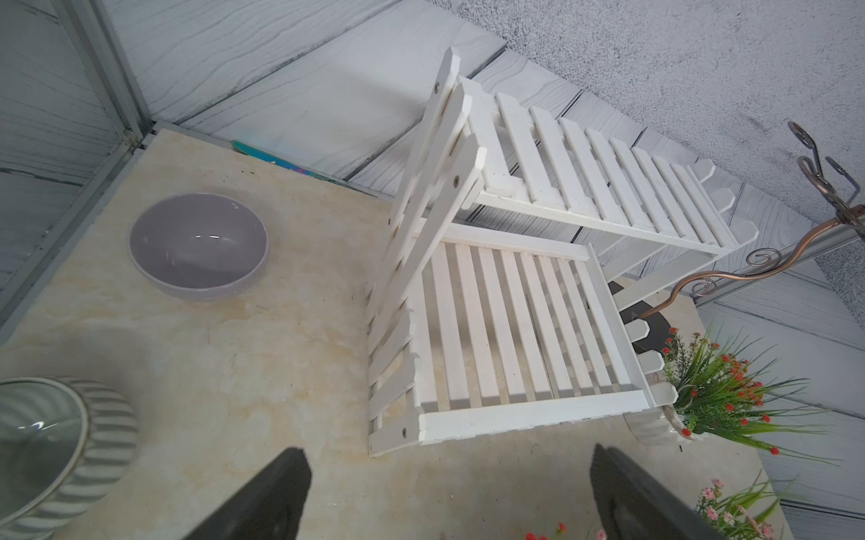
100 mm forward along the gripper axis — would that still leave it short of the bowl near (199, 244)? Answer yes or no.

yes

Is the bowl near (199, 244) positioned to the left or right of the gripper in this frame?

With the gripper as reference, the bowl near (199, 244) sits to the left.

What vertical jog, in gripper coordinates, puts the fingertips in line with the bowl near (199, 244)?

The up/down offset of the bowl near (199, 244) from the tool axis, in the gripper's frame, is 29 mm down.

